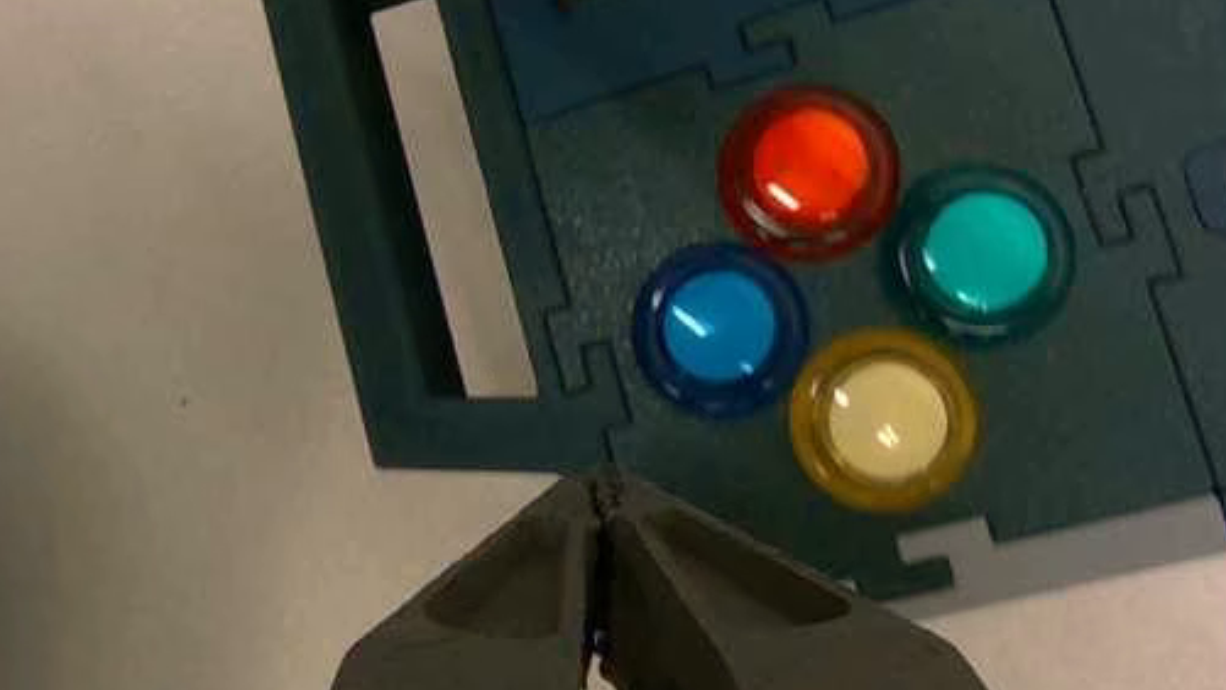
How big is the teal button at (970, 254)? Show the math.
Actual span: about 2.1 cm
Edge pixels: (918, 254), (1051, 254)
Span in pixels = 1051 - 918 = 133 px
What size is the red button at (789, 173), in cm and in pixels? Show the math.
Actual span: about 3.1 cm
Edge pixels: (720, 173), (896, 173)
Span in pixels = 896 - 720 = 176 px
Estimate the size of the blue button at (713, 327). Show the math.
Actual span: about 2.0 cm
Edge pixels: (661, 327), (776, 327)
Span in pixels = 776 - 661 = 115 px
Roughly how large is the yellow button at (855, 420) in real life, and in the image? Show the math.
Actual span: about 3.1 cm
Edge pixels: (791, 420), (975, 420)
Span in pixels = 975 - 791 = 184 px
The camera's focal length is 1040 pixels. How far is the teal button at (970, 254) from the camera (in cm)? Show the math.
Distance = focal length * actual span / span in pixels = 1040 * 2.1 / 133 = 16.4 cm
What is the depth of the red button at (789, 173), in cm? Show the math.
Distance = focal length * actual span / span in pixels = 1040 * 3.1 / 176 = 18.3 cm
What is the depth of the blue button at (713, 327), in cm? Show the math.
Distance = focal length * actual span / span in pixels = 1040 * 2.0 / 115 = 18.1 cm
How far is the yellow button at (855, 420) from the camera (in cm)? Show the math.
Distance = focal length * actual span / span in pixels = 1040 * 3.1 / 184 = 17.5 cm
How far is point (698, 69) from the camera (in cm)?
19.8
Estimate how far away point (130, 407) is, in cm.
31.7
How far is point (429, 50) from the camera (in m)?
0.29
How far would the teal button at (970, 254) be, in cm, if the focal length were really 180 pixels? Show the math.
Distance = focal length * actual span / span in pixels = 180 * 2.1 / 133 = 2.8 cm
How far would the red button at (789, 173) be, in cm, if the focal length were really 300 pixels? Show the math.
Distance = focal length * actual span / span in pixels = 300 * 3.1 / 176 = 5.3 cm
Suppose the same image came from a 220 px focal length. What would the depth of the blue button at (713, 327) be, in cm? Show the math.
Distance = focal length * actual span / span in pixels = 220 * 2.0 / 115 = 3.8 cm
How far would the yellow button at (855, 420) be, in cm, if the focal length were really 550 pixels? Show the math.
Distance = focal length * actual span / span in pixels = 550 * 3.1 / 184 = 9.3 cm
